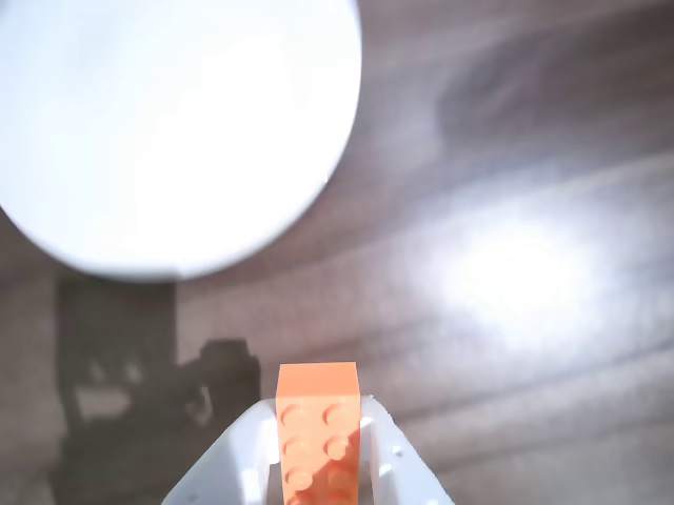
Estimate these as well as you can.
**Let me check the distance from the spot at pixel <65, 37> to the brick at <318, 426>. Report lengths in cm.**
Approximately 20.6 centimeters

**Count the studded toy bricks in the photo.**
one

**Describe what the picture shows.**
A gripper holds an orange studded toy brick above a dark wood-grain surface, with a round white object nearby and a bright glare on the right.

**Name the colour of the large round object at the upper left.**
white

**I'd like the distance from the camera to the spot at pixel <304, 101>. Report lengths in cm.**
Approximately 18.2 centimeters

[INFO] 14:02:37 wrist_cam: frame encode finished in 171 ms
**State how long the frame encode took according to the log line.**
171 ms

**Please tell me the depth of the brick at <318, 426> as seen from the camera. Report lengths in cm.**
Approximately 9.7 centimeters

